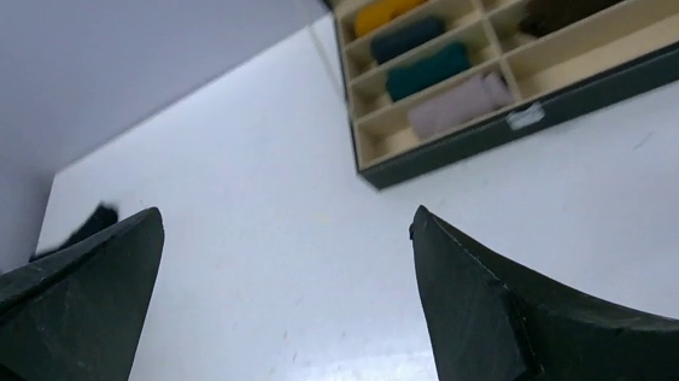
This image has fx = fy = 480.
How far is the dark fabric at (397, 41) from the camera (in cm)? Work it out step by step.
Actual size ≈ 8.7 cm
Edges: (372, 53), (443, 21)
Size in pixels = √((443 − 372)² + (53 − 21)²) = 78 px
Distance = focal length × actual size ÷ size in pixels = 480 × 8.7 ÷ 78 = 53.5 cm
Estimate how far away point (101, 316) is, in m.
0.106
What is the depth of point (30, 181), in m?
1.029
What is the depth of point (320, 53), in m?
0.659
